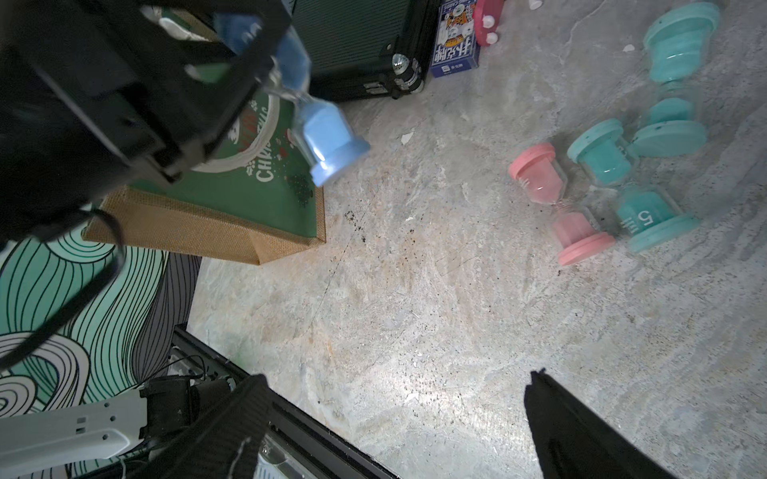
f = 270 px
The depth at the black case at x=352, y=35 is 394 mm.
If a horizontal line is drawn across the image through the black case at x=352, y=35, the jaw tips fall below it.
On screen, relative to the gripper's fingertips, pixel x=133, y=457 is lower.
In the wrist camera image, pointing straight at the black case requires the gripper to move up.
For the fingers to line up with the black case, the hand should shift 58 mm left.
